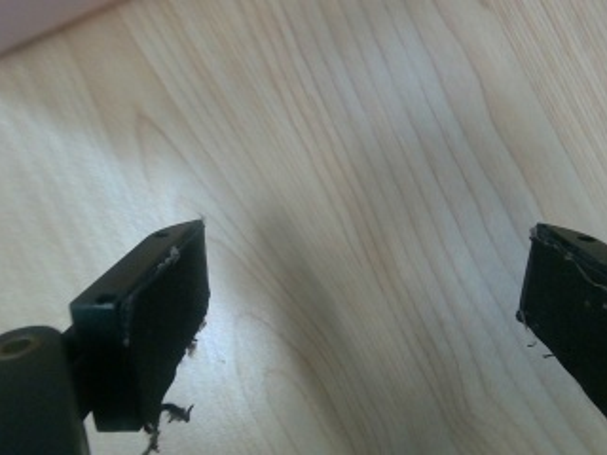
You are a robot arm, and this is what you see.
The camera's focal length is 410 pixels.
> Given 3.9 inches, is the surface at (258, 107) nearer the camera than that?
No.
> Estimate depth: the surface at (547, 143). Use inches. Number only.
5.7
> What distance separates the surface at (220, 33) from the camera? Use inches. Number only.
5.7
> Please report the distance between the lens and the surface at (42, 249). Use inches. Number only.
5.5
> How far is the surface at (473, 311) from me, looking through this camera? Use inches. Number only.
5.6
